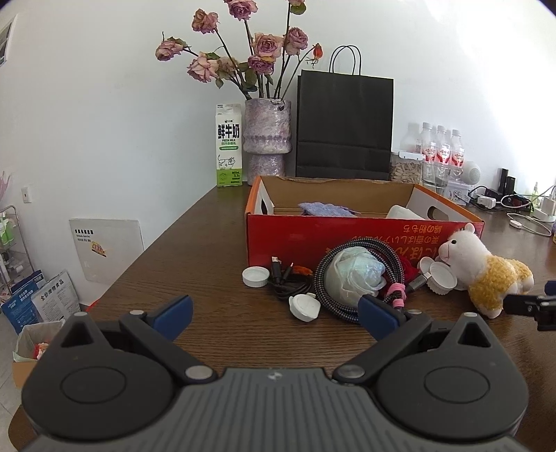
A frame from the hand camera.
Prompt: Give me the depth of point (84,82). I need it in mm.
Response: Around 672 mm.

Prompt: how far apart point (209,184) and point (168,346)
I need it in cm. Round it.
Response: Around 79 cm.

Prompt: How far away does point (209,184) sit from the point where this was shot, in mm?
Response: Around 815 mm.

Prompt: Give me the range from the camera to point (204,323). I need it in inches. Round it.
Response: Around 9 in.

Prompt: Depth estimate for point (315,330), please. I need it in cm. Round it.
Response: Around 22 cm.

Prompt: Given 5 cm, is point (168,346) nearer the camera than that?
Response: No.

